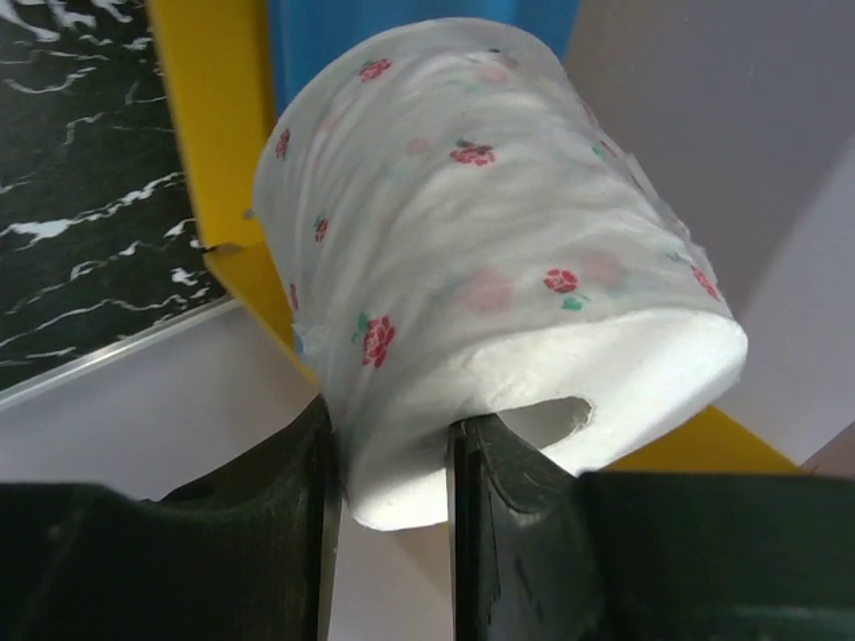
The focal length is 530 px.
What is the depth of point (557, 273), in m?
0.099
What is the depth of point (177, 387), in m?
0.425
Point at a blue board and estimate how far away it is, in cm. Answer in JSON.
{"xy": [313, 32], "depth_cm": 20.0}
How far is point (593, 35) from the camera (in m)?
0.363
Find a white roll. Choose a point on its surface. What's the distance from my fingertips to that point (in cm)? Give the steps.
Where the fingertips would meet: at (399, 384), depth ≈ 14.9 cm
White roll: at (478, 259), depth ≈ 10.1 cm
Ahead = object depth - fingertip depth = 10.1 - 14.9 = -4.8 cm
Right of the fingertips ≈ 1.8 cm
Down from the fingertips ≈ -2.9 cm
Distance = √(ahead² + right² + down²) = √((-4.8)² + 1.8² + (-2.9)²) = 5.9 cm
